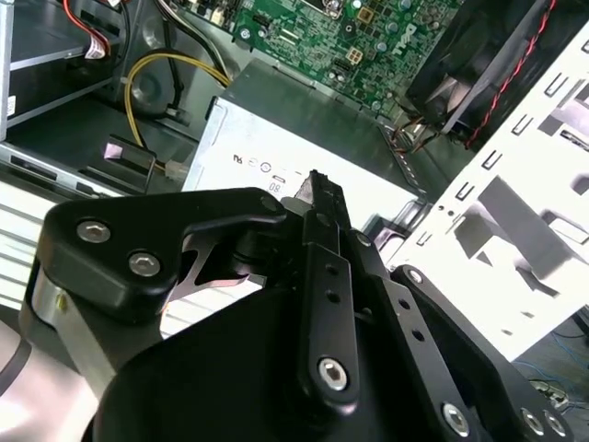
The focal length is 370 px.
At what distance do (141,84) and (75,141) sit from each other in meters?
0.100

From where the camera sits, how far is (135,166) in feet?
0.742

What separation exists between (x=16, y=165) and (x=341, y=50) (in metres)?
0.255

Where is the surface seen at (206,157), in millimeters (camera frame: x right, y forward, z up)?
(-52, 217, 36)

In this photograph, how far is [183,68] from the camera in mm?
334

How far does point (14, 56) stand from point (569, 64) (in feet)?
0.958

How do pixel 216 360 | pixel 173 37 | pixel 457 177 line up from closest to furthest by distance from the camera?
pixel 216 360 → pixel 457 177 → pixel 173 37

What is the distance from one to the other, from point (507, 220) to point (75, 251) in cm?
36.6

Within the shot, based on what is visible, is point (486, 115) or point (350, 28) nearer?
point (486, 115)

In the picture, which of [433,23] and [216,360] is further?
[433,23]

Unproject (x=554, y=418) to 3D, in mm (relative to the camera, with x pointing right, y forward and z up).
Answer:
(57, 79, -44)

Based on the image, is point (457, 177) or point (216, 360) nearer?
point (216, 360)

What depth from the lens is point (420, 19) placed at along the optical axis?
0.972 feet

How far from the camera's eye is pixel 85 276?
0.228 ft

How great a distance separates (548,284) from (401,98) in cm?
19.3

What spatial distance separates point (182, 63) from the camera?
0.331 metres

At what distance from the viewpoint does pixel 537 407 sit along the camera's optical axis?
8.0cm

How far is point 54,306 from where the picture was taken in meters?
0.076

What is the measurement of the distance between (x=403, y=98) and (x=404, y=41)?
0.152 ft

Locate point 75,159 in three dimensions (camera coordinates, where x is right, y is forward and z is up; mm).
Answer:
(-152, 251, 41)

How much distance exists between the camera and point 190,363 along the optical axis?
0.062 meters

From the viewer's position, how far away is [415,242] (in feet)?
0.744

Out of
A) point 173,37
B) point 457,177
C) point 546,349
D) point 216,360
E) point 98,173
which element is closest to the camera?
point 216,360
